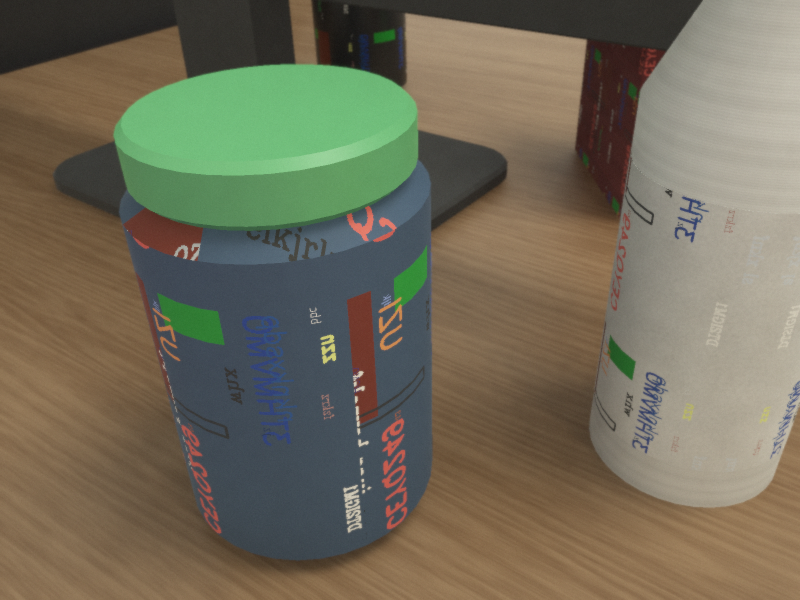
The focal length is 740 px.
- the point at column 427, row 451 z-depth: 21.4 cm
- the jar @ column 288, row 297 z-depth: 15.3 cm
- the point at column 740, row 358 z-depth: 18.8 cm
